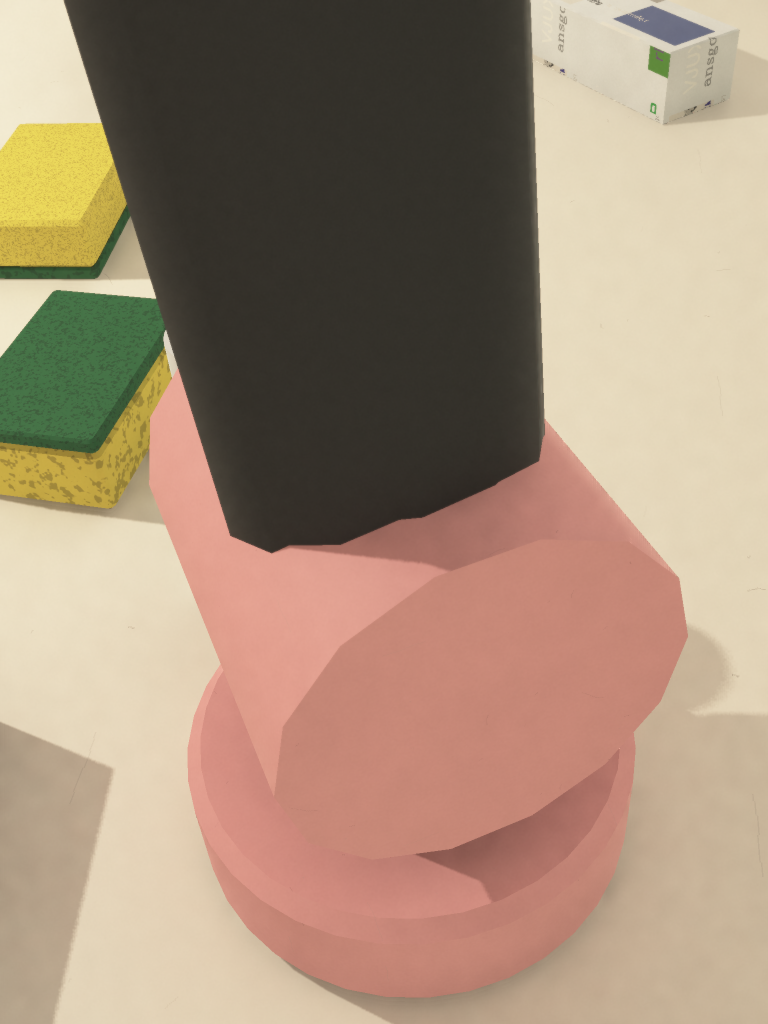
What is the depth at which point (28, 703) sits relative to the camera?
0.353 m

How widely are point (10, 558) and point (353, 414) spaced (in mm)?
251

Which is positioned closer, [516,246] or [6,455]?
[516,246]

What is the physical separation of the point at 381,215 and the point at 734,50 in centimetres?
51.6

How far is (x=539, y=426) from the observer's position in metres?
0.216

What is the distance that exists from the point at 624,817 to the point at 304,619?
124 millimetres

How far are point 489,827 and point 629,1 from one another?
0.523m

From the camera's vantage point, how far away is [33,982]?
0.950 feet

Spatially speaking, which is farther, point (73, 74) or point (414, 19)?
point (73, 74)

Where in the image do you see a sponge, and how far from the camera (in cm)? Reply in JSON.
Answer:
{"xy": [58, 202], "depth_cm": 52.2}

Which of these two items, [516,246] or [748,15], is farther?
[748,15]

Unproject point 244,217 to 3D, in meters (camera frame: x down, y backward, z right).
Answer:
(-0.041, -0.160, -0.019)

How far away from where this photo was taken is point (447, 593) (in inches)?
7.66

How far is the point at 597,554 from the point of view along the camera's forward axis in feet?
0.669

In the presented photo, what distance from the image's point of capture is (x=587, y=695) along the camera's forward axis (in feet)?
0.760

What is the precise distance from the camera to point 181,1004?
283mm

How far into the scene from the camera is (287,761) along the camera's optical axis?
207 mm

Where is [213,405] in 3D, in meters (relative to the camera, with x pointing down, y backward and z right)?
(-0.018, -0.195, -0.029)
